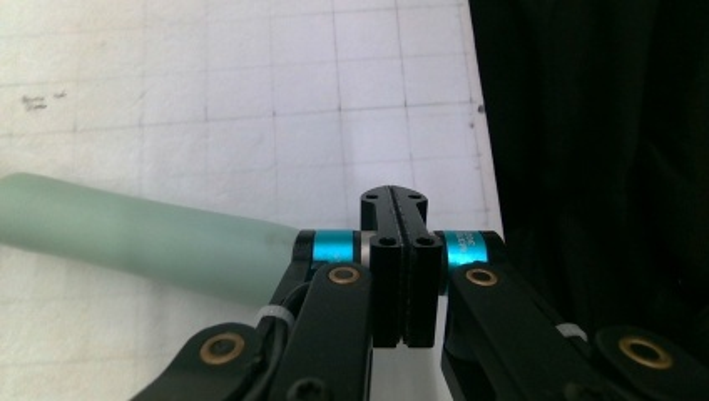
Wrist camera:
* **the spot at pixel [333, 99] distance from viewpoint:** 0.131 meters.
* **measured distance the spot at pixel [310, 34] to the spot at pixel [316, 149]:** 0.045 meters.
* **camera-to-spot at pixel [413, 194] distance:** 0.095 meters.
